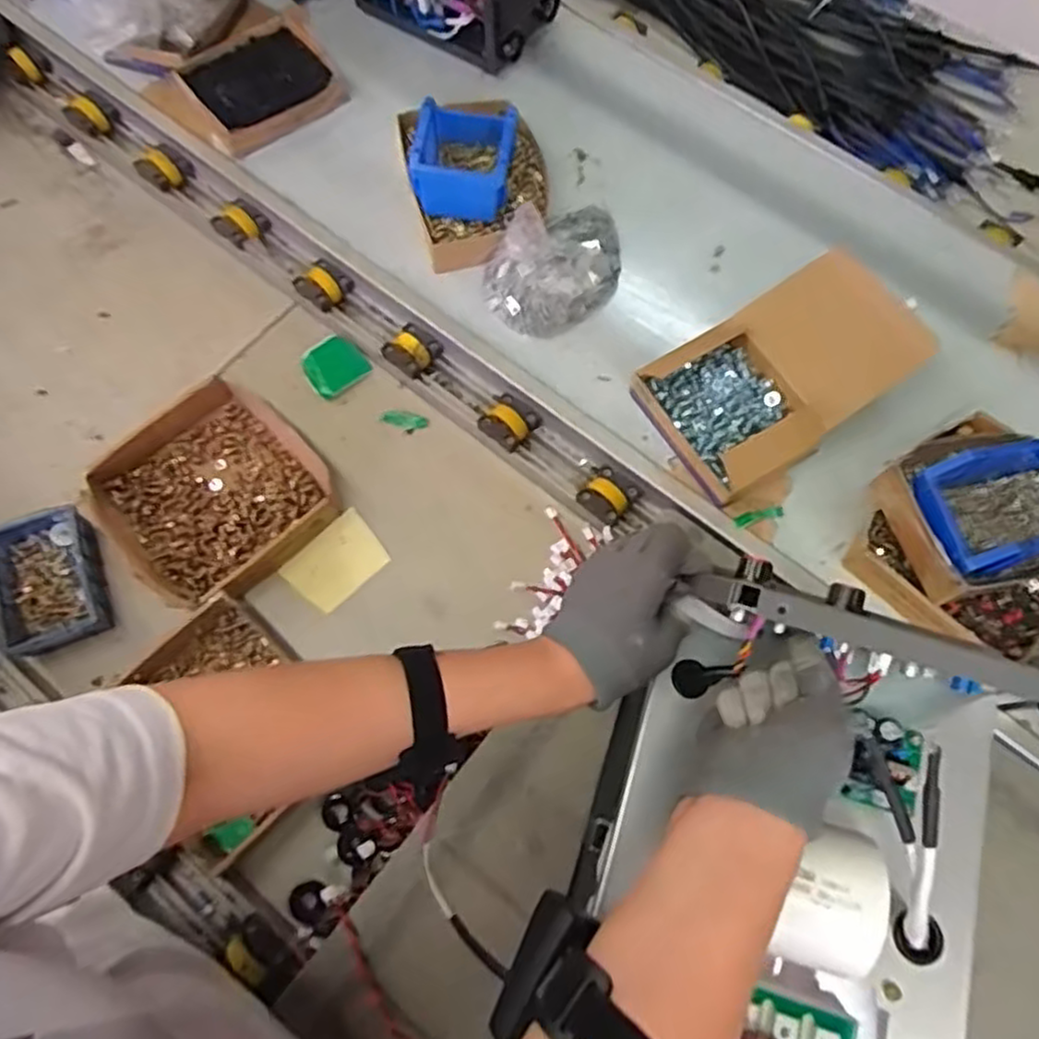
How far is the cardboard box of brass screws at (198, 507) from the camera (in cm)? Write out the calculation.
Edge pixels: (127, 562), (298, 430)
Physical size ≈ 24.3 cm
Size in pixels = √((298 − 127)² + (562 − 430)²) = 216 px
Focal length ≈ 740 px
Distance = focal length × physical size ÷ size in pixels = 740 × 24.3 ÷ 216 = 83.2 cm
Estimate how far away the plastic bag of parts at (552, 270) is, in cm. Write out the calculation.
Edge pixels: (484, 270), (621, 270)
Physical size ≈ 15.5 cm
Size in pixels = 621 − 484 = 137 px
Distance = focal length × physical size ÷ size in pixels = 740 × 15.5 ÷ 137 = 83.7 cm
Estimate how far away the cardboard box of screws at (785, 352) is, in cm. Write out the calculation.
Edge pixels: (674, 454), (893, 291)
Physical size ≈ 29.0 cm
Size in pixels = √((893 − 674)² + (454 − 291)²) = 273 px
Distance = focal length × physical size ÷ size in pixels = 740 × 29.0 ÷ 273 = 78.6 cm
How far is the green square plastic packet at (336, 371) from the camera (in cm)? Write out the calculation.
Edge pixels: (309, 384), (359, 348)
Physical size ≈ 7.4 cm
Size in pixels = √((359 − 309)² + (384 − 348)²) = 62 px
Distance = focal length × physical size ÷ size in pixels = 740 × 7.4 ÷ 62 = 88.3 cm
